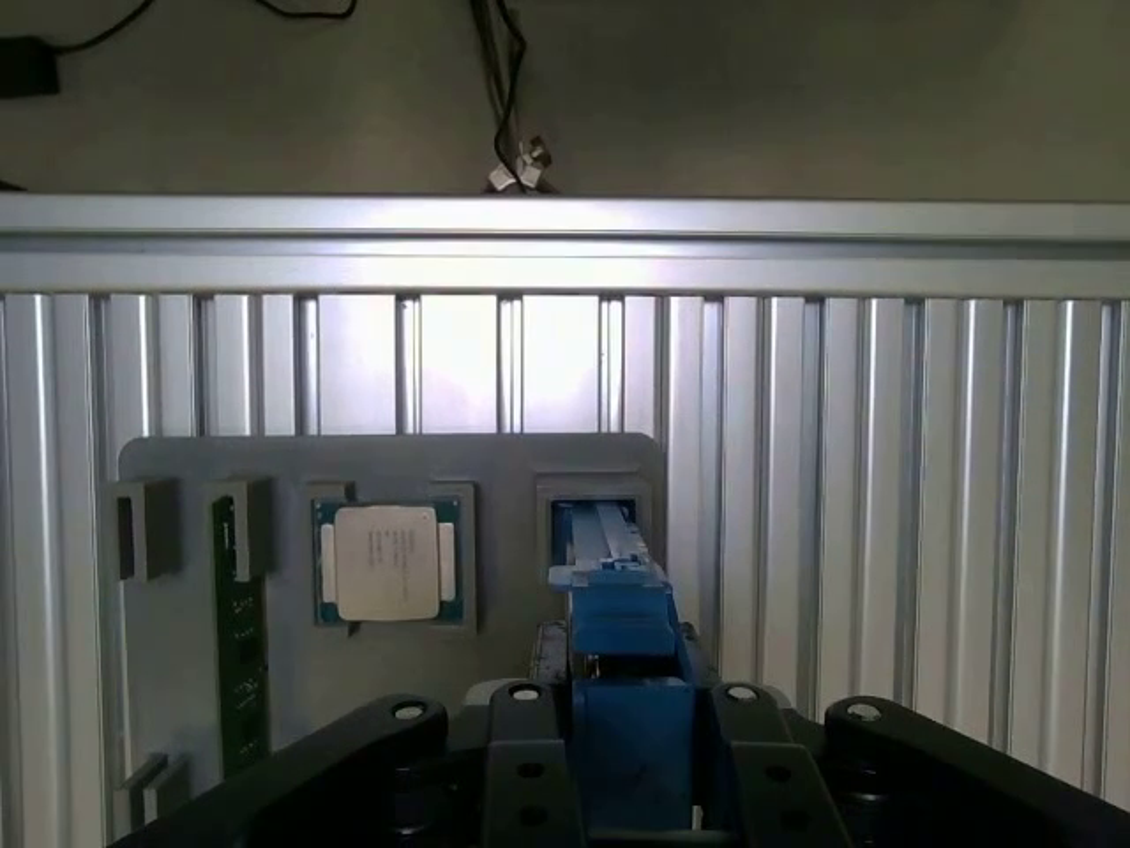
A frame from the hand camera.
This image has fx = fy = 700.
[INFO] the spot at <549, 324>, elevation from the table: 0 mm
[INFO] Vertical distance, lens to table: 270 mm
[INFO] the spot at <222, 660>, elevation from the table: 26 mm
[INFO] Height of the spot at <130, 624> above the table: 0 mm
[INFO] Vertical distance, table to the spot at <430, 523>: 17 mm
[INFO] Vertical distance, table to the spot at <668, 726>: 160 mm
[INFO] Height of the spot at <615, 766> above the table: 159 mm
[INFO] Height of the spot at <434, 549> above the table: 17 mm
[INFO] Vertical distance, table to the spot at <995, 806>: 190 mm
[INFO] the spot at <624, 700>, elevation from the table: 160 mm
